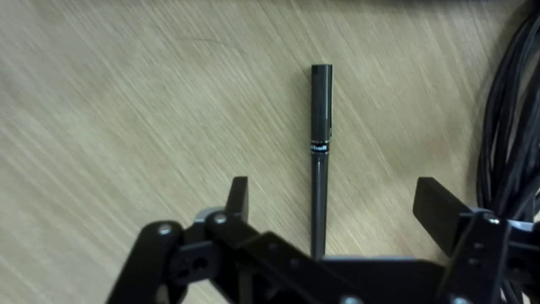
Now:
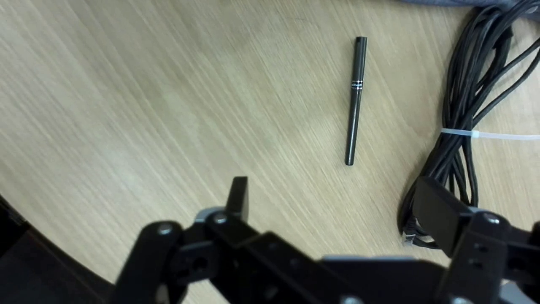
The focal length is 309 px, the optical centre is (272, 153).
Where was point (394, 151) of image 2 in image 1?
[396, 243]
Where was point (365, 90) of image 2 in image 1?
[337, 151]
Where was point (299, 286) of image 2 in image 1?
on the gripper
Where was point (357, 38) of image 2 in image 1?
[315, 67]
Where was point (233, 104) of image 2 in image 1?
[100, 192]
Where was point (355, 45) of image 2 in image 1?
[311, 79]
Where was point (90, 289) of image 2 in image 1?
out of view
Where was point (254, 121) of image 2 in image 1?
[143, 216]
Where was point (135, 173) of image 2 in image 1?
out of view
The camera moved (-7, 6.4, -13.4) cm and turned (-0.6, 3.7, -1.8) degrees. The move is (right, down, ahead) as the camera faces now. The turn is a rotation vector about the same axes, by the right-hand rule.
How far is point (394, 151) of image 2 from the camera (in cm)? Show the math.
In image 1: (396, 243)
Lens distortion: small
With the camera's turn undone = (396, 243) rotated by (0.6, -3.7, 1.8) degrees = (370, 241)
Disparity in y = 241 − 151 = 90 px
Pixels from centre = 241 − 153 = 88 px
Depth = (focal length × move down − pixels from centre × move ahead) ÷ disparity = (309 × 6.4 − 88 × (-13.4)) ÷ 90 = (1977.6 − (-1179.2)) ÷ 90 = 3156.8 ÷ 90 = 35.1 cm
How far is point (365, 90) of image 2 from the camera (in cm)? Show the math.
In image 1: (337, 151)
Lens distortion: small
With the camera's turn undone = (337, 151) rotated by (0.6, -3.7, 1.8) degrees = (317, 150)
Disparity in y = 150 − 90 = 60 px
Pixels from centre = 150 − 153 = -3 px
Depth = (focal length × move down − pixels from centre × move ahead) ÷ disparity = (309 × 6.4 − (-3) × (-13.4)) ÷ 60 = (1977.6 − 40.2) ÷ 60 = 1937.4 ÷ 60 = 32.3 cm
